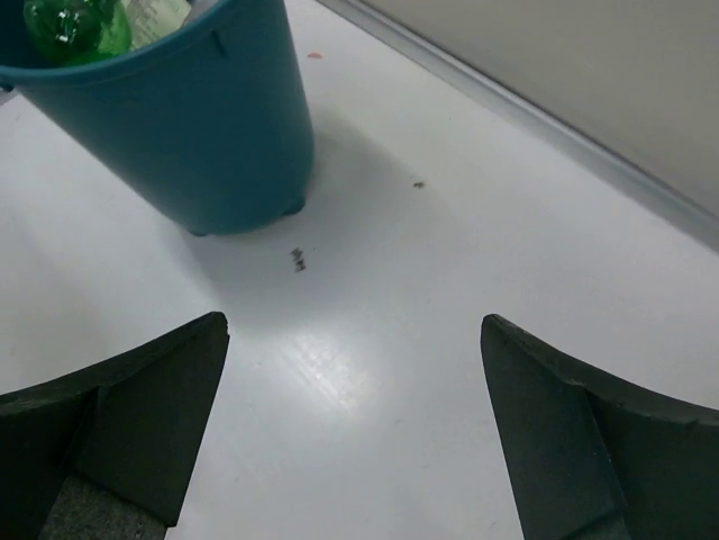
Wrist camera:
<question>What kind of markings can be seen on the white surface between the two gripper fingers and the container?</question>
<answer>Small dark smudges or scuff marks</answer>
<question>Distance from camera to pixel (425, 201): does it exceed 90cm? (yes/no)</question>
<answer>No</answer>
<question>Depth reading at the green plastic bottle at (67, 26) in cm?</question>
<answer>30.1cm</answer>
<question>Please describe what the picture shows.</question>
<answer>A teal-blue plastic bin containing a shiny green item stands on a glossy white surface, with two dark gripper fingers visible in the foreground.</answer>
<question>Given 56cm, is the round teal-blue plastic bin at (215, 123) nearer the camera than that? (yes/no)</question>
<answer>Yes</answer>
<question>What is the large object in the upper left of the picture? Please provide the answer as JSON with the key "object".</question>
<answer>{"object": "teal-blue plastic bin"}</answer>
